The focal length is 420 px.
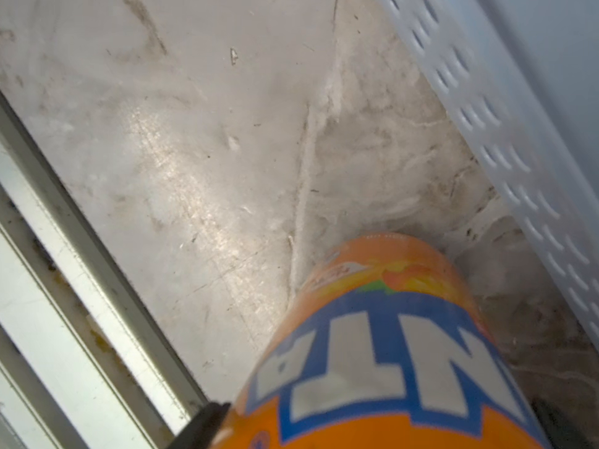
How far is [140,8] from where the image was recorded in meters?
0.167

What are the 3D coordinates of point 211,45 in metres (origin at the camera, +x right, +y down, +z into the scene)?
(-0.032, -0.065, 0.165)

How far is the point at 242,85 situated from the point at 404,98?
0.063 m

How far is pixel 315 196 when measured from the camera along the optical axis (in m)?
0.167

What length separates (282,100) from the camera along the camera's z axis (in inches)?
6.45

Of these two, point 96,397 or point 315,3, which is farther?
point 96,397

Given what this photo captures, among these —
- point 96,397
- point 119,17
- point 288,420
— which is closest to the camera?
point 288,420

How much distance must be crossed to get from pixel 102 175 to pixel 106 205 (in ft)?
0.036

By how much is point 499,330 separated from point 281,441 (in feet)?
0.424

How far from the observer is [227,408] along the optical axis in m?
0.100

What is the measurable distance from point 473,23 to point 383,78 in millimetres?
86

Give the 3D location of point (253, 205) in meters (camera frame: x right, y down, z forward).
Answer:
(-0.016, -0.007, 0.171)

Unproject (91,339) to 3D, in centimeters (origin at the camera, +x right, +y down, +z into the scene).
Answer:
(-7.9, 4.1, 18.8)

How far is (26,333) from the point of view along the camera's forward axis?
0.190m

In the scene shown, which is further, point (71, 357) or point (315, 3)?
point (71, 357)

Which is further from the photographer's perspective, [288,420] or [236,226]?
[236,226]

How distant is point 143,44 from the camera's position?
16.9 cm

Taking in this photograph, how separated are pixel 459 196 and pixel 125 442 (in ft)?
0.531

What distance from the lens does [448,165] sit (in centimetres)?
15.8

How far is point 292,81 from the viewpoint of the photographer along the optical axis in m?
0.162

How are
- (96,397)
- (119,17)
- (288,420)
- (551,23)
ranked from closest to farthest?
(288,420) → (551,23) → (119,17) → (96,397)

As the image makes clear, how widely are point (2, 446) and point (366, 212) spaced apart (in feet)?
0.537

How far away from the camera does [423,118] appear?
15.7 cm
